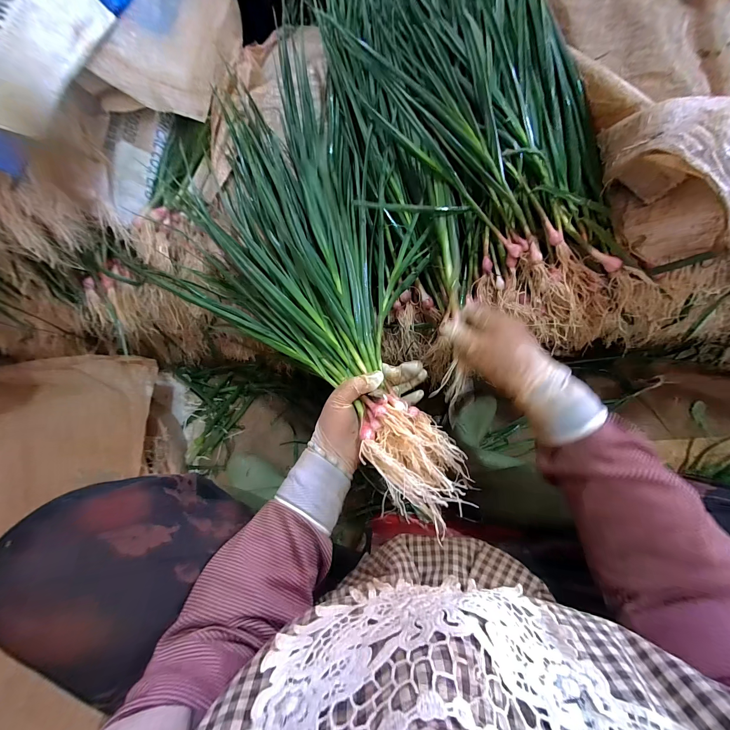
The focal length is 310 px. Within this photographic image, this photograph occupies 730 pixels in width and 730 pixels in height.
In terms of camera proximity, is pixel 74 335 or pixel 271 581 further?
pixel 74 335

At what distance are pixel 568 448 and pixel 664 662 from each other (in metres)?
0.134

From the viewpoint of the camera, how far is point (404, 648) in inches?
6.29

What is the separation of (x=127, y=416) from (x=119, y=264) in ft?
0.903

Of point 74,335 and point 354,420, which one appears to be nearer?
point 354,420

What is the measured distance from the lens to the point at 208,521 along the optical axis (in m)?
0.303

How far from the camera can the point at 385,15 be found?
408 mm

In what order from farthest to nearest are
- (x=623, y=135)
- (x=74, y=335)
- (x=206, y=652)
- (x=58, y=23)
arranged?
1. (x=74, y=335)
2. (x=58, y=23)
3. (x=623, y=135)
4. (x=206, y=652)

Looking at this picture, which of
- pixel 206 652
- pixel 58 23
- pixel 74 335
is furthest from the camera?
pixel 74 335

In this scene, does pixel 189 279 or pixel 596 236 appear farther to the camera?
pixel 189 279

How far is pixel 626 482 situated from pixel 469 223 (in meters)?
0.317

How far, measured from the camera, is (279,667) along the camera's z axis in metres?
0.164

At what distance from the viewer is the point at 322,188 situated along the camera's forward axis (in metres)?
0.434

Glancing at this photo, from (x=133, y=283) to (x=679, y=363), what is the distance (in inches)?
39.45

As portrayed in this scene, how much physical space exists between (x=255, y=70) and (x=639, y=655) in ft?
2.459

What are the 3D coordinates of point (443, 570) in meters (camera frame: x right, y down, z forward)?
(0.072, 0.187, 0.284)

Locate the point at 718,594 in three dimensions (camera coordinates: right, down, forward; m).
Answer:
(0.231, 0.150, 0.205)

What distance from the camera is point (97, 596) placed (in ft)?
0.788

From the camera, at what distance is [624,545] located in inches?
9.54

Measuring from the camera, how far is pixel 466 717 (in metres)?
0.134

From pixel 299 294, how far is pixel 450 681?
14.47 inches

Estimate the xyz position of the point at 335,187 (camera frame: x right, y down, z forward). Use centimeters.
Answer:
(-4.1, -24.1, 42.4)

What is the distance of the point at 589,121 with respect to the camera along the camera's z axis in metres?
0.364
